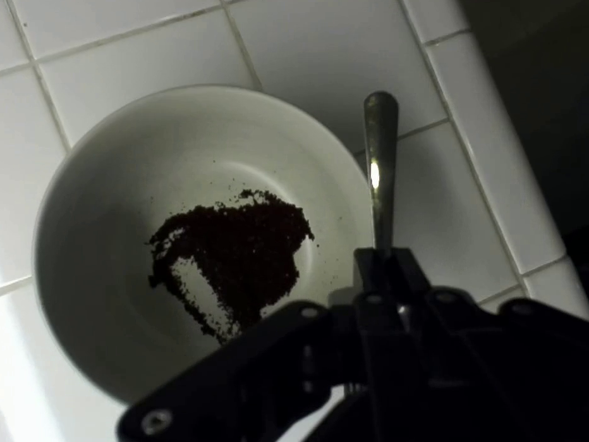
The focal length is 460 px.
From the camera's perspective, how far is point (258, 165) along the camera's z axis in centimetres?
25.2

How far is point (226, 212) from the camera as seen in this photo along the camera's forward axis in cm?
25.0

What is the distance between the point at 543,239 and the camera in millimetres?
279

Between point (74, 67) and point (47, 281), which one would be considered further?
point (74, 67)

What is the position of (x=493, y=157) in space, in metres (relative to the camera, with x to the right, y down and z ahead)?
(0.122, -0.039, 0.282)

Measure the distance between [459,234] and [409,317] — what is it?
0.502ft

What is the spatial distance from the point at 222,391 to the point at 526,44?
4.673 ft

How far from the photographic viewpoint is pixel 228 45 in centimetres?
27.5

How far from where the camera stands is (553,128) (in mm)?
1234

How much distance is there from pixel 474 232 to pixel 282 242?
0.118m

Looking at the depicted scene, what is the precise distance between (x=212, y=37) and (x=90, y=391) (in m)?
0.209

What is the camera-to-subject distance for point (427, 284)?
0.457 ft

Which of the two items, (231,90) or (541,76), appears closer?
(231,90)

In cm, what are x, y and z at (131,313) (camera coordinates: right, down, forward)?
(-8.1, 4.6, 23.4)

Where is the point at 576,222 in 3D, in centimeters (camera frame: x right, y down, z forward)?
(74.3, 0.5, 121.3)

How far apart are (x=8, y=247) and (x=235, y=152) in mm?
131

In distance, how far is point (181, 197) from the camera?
24.7 centimetres

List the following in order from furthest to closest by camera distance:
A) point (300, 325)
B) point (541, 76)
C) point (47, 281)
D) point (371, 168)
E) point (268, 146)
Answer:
point (541, 76)
point (268, 146)
point (47, 281)
point (371, 168)
point (300, 325)

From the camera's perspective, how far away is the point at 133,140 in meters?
0.211

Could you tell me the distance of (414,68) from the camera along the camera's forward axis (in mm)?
286

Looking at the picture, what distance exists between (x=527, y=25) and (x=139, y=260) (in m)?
1.362

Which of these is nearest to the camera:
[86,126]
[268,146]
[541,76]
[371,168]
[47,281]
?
[371,168]

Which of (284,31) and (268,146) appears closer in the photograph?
(268,146)
